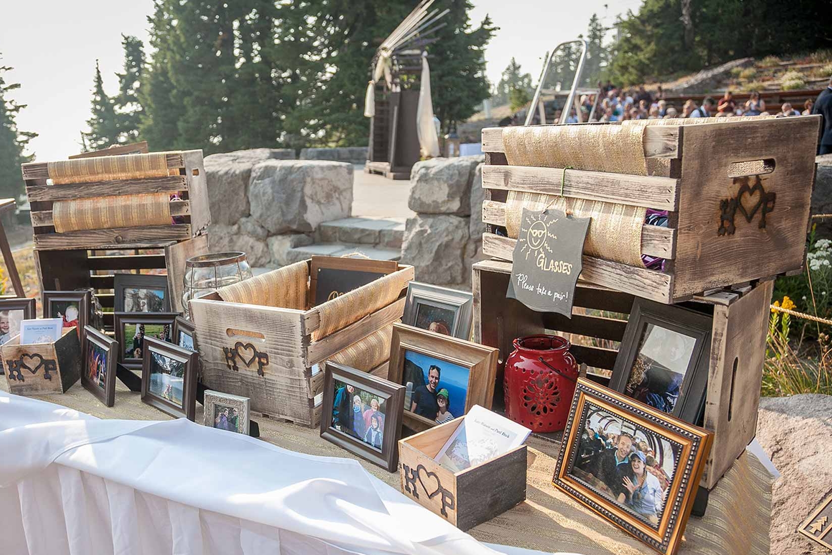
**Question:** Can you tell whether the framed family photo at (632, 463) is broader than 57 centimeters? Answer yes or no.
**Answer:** no

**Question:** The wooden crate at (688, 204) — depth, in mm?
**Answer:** 1371 millimeters.

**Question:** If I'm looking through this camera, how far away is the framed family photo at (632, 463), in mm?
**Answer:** Close to 1458 millimeters.

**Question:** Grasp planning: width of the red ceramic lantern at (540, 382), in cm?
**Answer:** Looks like 13.7 centimeters.

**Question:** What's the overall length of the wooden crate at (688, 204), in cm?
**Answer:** Around 51.7 centimeters long.

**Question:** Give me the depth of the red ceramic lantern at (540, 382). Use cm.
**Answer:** The red ceramic lantern at (540, 382) sits about 173.0 centimeters away.

